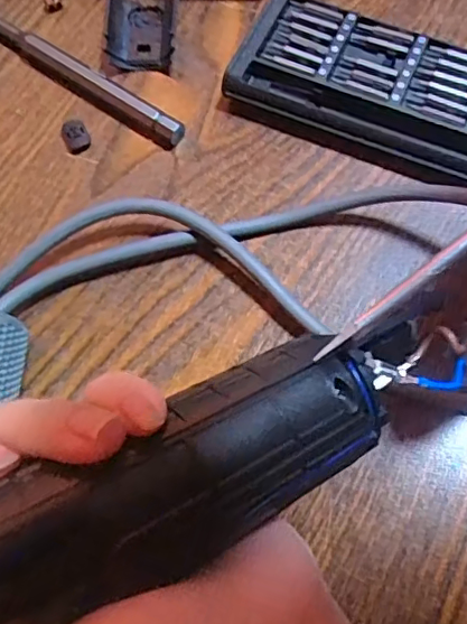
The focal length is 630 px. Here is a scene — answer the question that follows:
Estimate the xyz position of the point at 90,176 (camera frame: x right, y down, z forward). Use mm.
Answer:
(-62, -61, 290)

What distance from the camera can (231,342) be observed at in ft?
0.844

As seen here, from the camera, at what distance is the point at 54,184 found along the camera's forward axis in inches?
11.45

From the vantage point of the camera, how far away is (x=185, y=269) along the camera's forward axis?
27.0 centimetres

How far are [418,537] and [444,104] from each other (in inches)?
7.15

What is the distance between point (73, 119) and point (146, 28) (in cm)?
5.9

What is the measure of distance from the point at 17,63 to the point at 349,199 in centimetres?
17.6

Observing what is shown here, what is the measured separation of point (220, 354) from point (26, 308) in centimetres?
8.2

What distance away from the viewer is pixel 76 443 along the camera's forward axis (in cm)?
12.4

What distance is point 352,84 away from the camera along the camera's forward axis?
27.9 cm

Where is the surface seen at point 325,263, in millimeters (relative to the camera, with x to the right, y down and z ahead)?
(40, -21, 265)

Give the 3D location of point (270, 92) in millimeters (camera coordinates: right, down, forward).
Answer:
(18, -101, 289)

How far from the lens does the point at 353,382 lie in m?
0.157

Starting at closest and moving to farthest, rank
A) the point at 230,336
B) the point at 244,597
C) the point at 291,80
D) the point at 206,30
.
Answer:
the point at 244,597 → the point at 230,336 → the point at 291,80 → the point at 206,30

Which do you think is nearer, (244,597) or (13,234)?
(244,597)

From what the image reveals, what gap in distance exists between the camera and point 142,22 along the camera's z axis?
31.4cm

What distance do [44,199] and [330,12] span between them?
0.157m

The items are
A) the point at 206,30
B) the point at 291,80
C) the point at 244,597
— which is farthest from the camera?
the point at 206,30

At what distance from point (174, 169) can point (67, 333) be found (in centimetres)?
8.5

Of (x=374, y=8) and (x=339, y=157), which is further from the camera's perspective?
(x=374, y=8)

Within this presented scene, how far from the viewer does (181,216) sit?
0.861 ft

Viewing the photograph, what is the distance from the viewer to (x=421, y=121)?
27.0cm

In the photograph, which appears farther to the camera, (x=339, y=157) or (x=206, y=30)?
(x=206, y=30)
